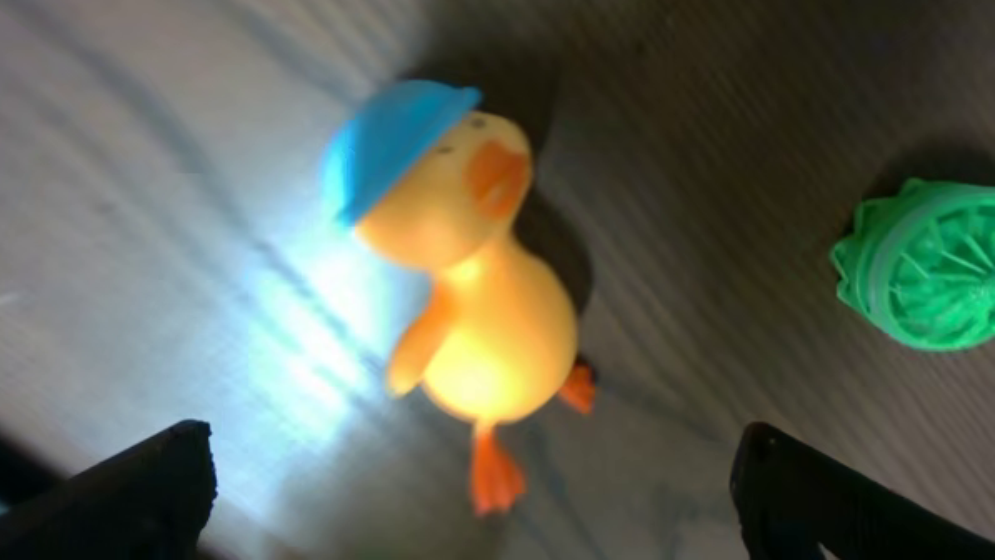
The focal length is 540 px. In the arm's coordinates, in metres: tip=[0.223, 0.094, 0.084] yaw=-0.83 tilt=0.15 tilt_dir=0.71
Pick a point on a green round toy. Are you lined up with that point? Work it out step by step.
Green round toy: at (915, 259)
Where the gripper would land: (462, 315)
Gap right in the picture ≈ 0.133 m
Gap up in the picture ≈ 0.015 m
Picture right, in the arm's axes = (cos(yaw), sin(yaw)) = (cos(-0.83), sin(-0.83)) = (0.675, -0.738)
Picture up, in the arm's axes = (-sin(yaw), cos(yaw)) = (0.738, 0.675)
Move = gap right × picture right + gap up × picture up = 0.133 × (0.675, -0.738) + 0.015 × (0.738, 0.675) = (0.101, -0.088) m
Goal = tip + move = (0.223, 0.094) + (0.101, -0.088) = (0.324, 0.006) m
Distance to move = √(0.101² + (-0.088)²) = 0.134 m
Lined up (within 0.02 m)? 0.134 ≥ 0.02, so no
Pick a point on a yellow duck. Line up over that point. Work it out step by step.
Yellow duck: at (425, 159)
Where the gripper would land: (462, 315)
Gap right in the picture ≈ -0.009 m
Gap up in the picture ≈ 0.045 m
Picture right, in the arm's axes = (cos(yaw), sin(yaw)) = (cos(-0.83), sin(-0.83)) = (0.675, -0.738)
Picture up, in the arm's axes = (-sin(yaw), cos(yaw)) = (0.738, 0.675)
Move = gap right × picture right + gap up × picture up = -0.009 × (0.675, -0.738) + 0.045 × (0.738, 0.675) = (0.027, 0.037) m
Goal = tip + move = (0.223, 0.094) + (0.027, 0.037) = (0.250, 0.131) m
Distance to move = √(0.027² + 0.037²) = 0.046 m
Already lined up (within 0.02 m)? 0.046 ≥ 0.02, so no
